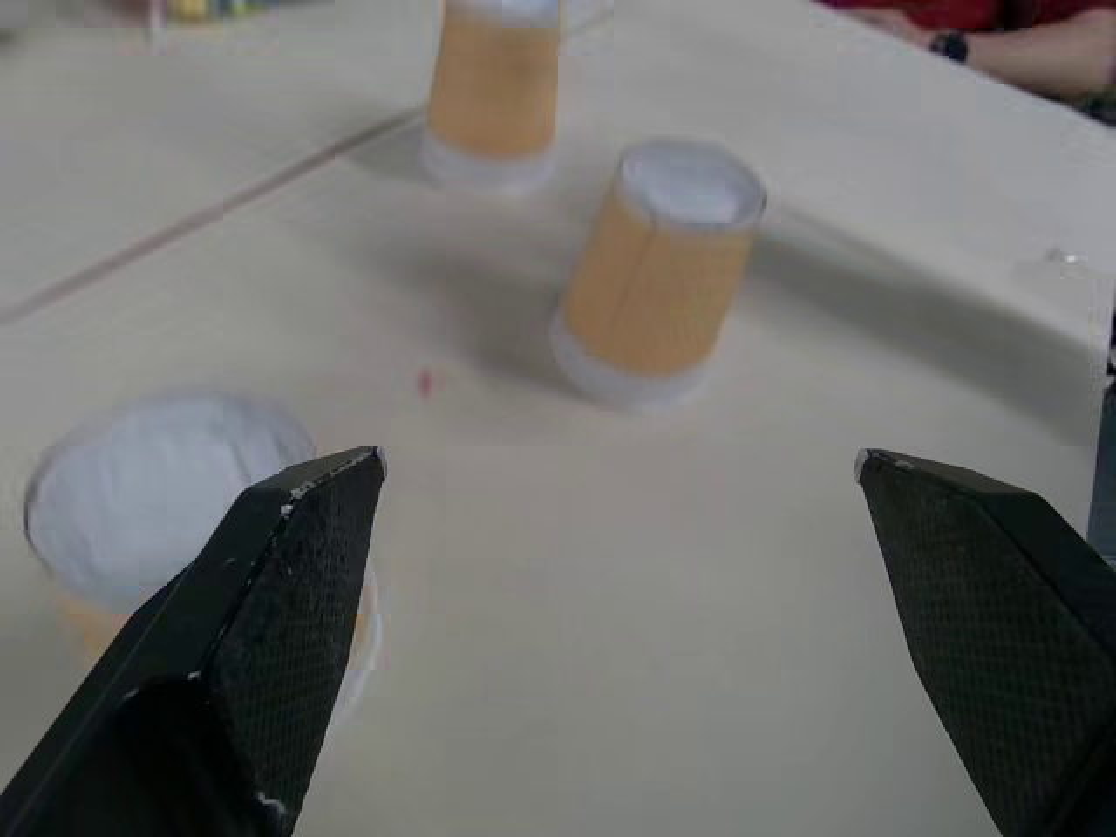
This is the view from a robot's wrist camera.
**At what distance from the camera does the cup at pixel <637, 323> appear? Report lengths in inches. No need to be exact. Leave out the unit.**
10

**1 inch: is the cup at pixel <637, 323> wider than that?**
Yes.

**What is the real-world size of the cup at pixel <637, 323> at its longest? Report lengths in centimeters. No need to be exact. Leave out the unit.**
11

